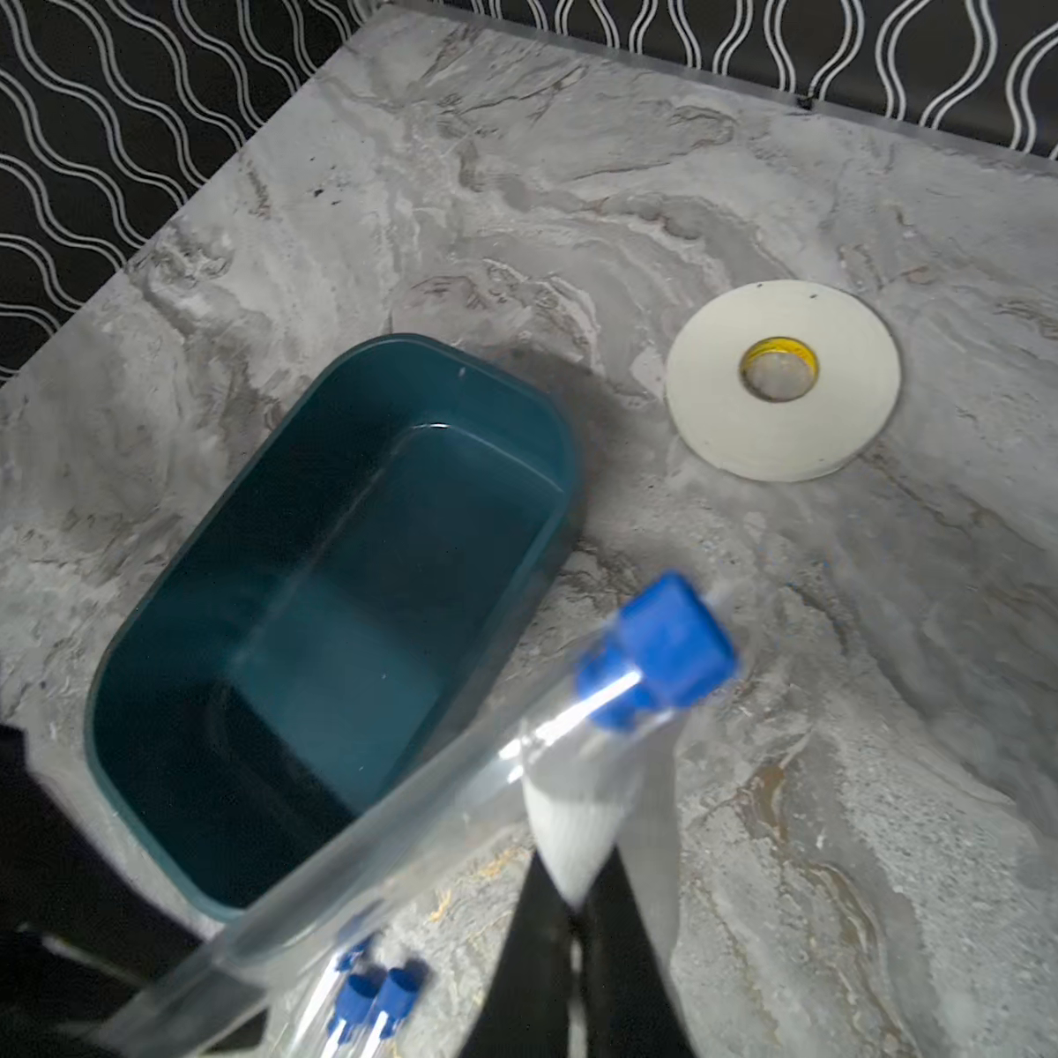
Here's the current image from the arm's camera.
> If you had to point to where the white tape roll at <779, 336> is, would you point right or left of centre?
right
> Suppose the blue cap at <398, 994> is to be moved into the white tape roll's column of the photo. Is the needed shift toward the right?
yes
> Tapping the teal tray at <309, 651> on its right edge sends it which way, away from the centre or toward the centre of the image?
away from the centre
